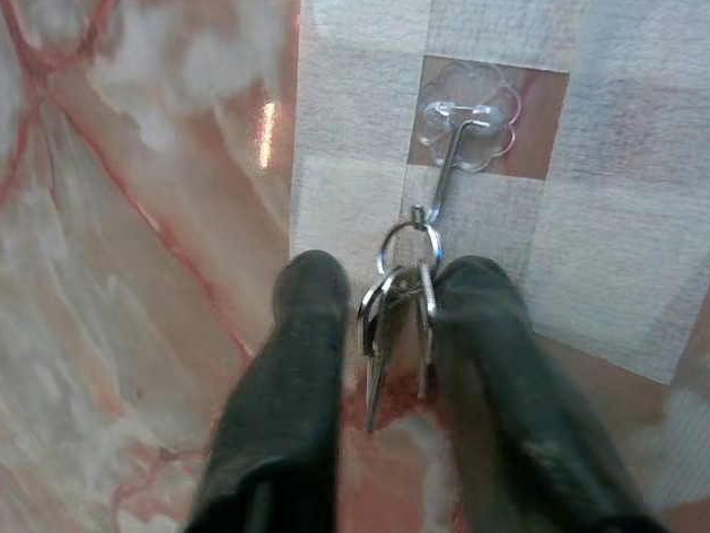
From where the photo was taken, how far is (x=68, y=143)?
177 millimetres

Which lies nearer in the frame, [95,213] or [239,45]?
[239,45]

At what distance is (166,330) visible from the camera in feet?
0.61

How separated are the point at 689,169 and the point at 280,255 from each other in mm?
105

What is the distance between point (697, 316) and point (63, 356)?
27.3cm

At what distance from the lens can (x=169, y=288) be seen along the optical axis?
0.18 m

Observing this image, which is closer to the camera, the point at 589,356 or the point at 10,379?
the point at 589,356

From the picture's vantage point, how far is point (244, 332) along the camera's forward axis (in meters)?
0.16

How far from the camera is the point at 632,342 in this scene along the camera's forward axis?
0.10 metres

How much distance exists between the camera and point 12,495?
0.37 m

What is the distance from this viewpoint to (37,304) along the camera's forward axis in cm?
23.5

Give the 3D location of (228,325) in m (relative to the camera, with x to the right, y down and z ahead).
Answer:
(-0.047, 0.022, 0.167)

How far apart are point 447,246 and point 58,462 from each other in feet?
1.03

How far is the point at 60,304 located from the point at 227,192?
0.14m

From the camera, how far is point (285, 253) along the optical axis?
0.462 ft

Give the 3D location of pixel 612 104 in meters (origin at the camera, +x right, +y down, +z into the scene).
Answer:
(0.051, -0.032, 0.088)

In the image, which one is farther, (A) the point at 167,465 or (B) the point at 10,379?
(B) the point at 10,379

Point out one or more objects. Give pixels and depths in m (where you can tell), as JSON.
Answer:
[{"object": "keys", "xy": [389, 337], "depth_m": 0.126}, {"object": "clear hook", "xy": [462, 127]}]
